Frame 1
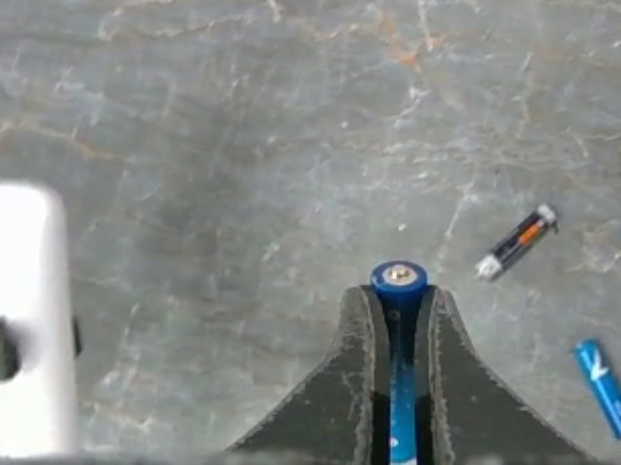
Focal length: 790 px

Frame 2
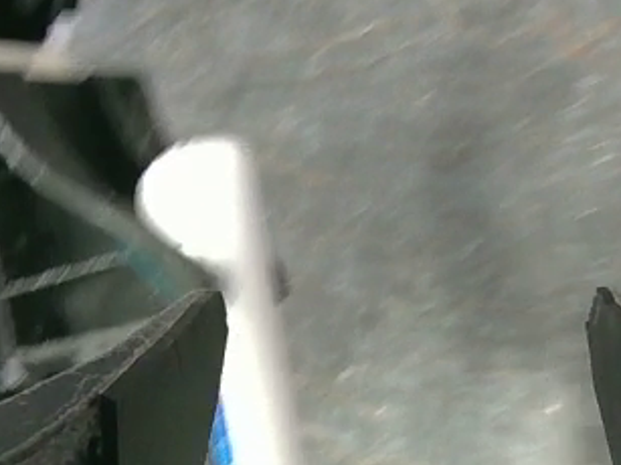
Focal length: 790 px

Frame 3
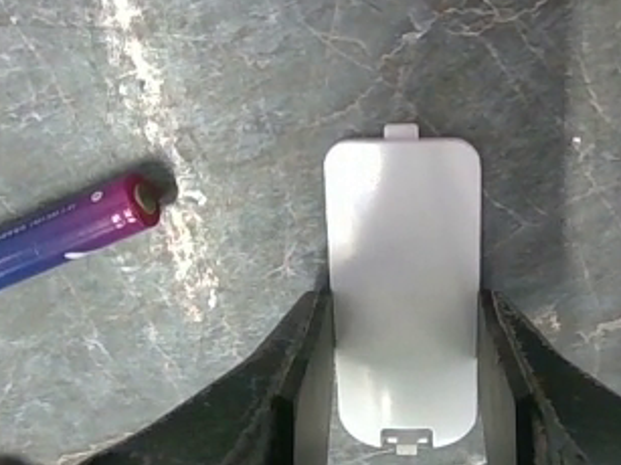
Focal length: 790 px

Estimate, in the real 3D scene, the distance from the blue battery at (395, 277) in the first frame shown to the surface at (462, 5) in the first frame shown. Approx. 285 millimeters
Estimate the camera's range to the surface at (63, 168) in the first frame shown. Approx. 455 millimeters
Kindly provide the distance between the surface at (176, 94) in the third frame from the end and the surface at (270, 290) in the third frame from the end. Approx. 126 millimeters
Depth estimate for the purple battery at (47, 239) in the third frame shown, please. Approx. 146 millimeters
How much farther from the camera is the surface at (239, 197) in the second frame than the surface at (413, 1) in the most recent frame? 114 millimeters
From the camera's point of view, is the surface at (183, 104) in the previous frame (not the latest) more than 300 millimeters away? Yes
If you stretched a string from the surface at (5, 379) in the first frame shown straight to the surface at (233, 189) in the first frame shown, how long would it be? Approx. 206 millimeters
